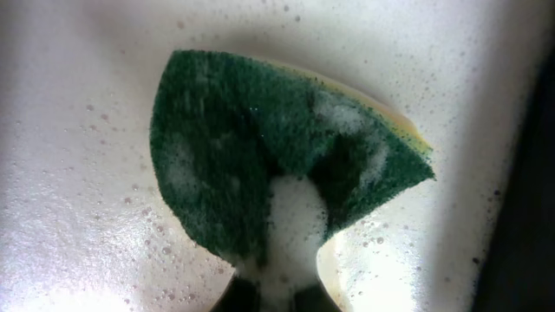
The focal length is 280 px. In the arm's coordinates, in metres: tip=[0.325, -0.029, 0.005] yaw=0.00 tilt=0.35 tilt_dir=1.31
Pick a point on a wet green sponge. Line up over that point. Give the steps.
Wet green sponge: pixel (257, 121)
Spot straight below the gripper: (275, 256)
Gap right in the image: about -0.006 m
Gap up in the image: about 0.045 m
Image right, in the arm's axes = (cos(yaw), sin(yaw)) = (cos(0.00), sin(0.00)) = (1.000, 0.000)
Image up, in the arm's axes = (-sin(yaw), cos(yaw)) = (0.000, 1.000)
Move = gap right * image right + gap up * image up = -0.006 * (1.000, 0.000) + 0.045 * (0.000, 1.000) = (-0.006, 0.045) m
Goal = tip + move = (0.325, -0.029) + (-0.006, 0.045) = (0.319, 0.016) m
Distance to move = sqrt((-0.006)^2 + 0.045^2) = 0.045 m
Lined up before moving (within 0.02 m)? 0.045 >= 0.02, so no
